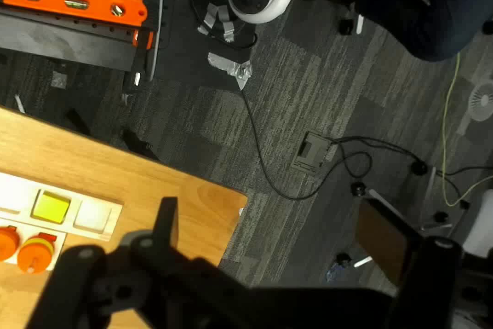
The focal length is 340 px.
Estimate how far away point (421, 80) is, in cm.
164.8
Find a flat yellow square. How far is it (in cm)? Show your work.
Pixel: (51, 208)
Edge pixels: (35, 202), (66, 213)
Size in the image = √((66 − 35)² + (213 − 202)²) = 33 px
Real size ≈ 3.8 cm
Depth = focal length × real size ÷ size in the image = 340 × 3.8 ÷ 33 = 39.2 cm
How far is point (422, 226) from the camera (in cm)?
187.2
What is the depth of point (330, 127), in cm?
155.3
